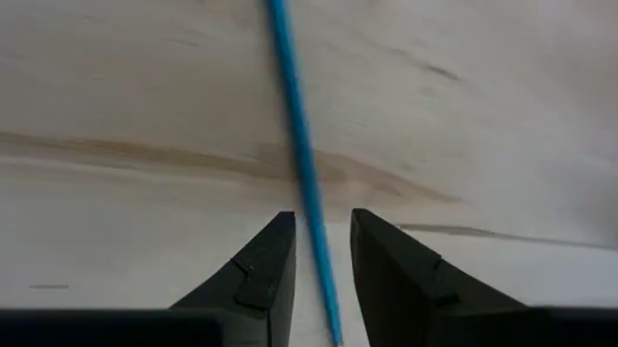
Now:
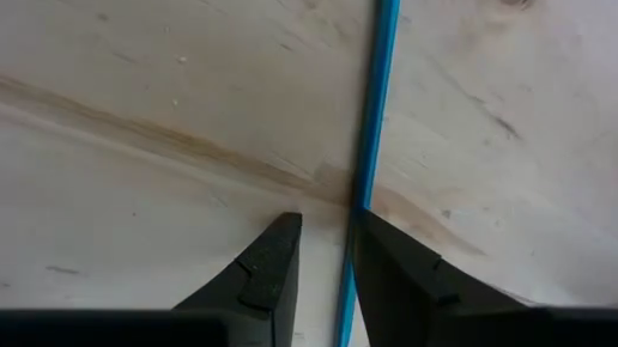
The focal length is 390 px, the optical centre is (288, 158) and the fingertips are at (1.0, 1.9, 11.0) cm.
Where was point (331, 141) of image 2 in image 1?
[262, 122]
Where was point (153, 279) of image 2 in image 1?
[134, 274]
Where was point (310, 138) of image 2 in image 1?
[240, 123]
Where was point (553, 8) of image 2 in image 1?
out of view
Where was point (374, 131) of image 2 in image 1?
[300, 103]
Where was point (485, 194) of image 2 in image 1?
[441, 141]
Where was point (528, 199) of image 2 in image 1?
[489, 137]
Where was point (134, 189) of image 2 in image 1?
[89, 199]
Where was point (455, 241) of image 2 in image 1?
[425, 193]
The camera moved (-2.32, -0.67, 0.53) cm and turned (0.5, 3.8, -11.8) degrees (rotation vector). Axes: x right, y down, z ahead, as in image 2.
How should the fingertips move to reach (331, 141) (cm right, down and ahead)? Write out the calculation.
In image 1: (262, 122)
Lens distortion: small
Corrected for the turn = (262, 122) rotated by (-0.5, -3.8, 11.8) degrees = (244, 118)
Disparity in x = 244 - 331 = -87 px
Pixels from centre = 244 - 288 = -44 px
Depth = (focal length * move right - pixels from centre * move ahead) / disparity = (390 * (-2.32) - (-44) * 0.53) / (-87) = (-904.8 - (-23.32)) / (-87) = -881.48 / (-87) = 10.1 cm
Right of the camera = (x - centre x) * depth / focal length = (331 - 288) * 10.1 / 390 = 1.1 cm
Down from the camera = (y - centre y) * depth / focal length = (141 - 158) * 10.1 / 390 = -0.4 cm
Offset = (right, down, depth) - fingertips = (1.1, -0.4, 10.1) - (1.0, 1.9, 11.0) = (0.1, -2.3, -0.9) cm
Between the fingers? no
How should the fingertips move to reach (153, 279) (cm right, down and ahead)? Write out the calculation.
In image 1: (134, 274)
Lens distortion: small
Corrected for the turn = (134, 274) rotated by (-0.5, -3.8, 11.8) degrees = (81, 244)
Disparity in x = 81 - 153 = -72 px
Pixels from centre = 81 - 288 = -207 px
Depth = (focal length * move right - pixels from centre * move ahead) / disparity = (390 * (-2.32) - (-207) * 0.53) / (-72) = (-904.8 - (-109.71)) / (-72) = -795.09 / (-72) = 11.0 cm
Right of the camera = (x - centre x) * depth / focal length = (153 - 288) * 11.0 / 390 = -3.8 cm
Down from the camera = (y - centre y) * depth / focal length = (279 - 158) * 11.0 / 390 = 3.4 cm
Offset = (right, down, depth) - fingertips = (-3.8, 3.4, 11.0) - (1.0, 1.9, 11.0) = (-4.8, 1.5, 0.0) cm
Between the fingers? maybe
